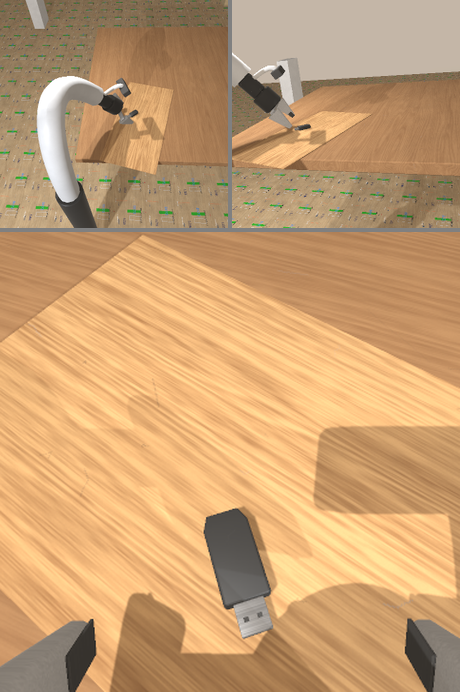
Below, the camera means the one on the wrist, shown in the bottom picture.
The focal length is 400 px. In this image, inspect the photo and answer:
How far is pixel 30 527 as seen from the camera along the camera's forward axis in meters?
0.180

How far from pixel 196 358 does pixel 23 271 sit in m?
0.139

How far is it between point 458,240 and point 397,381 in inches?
5.01

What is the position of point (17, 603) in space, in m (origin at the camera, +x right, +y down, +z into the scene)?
(-0.085, 0.057, 0.165)

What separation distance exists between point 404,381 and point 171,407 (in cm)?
11.9

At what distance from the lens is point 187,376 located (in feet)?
0.698

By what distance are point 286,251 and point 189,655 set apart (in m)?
0.238

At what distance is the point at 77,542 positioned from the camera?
0.175 metres

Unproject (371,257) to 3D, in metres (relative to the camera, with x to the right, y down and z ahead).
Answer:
(0.088, -0.128, 0.249)

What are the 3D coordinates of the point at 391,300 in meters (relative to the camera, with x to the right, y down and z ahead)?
(0.094, -0.094, 0.231)

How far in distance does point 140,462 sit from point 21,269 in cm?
17.0

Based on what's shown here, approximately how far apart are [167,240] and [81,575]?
21.8 cm

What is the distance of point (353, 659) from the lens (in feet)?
0.480

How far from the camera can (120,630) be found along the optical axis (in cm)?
15.7

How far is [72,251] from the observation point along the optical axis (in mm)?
270

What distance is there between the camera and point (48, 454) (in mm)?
196

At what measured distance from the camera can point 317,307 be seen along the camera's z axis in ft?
0.763

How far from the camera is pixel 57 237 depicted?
278mm
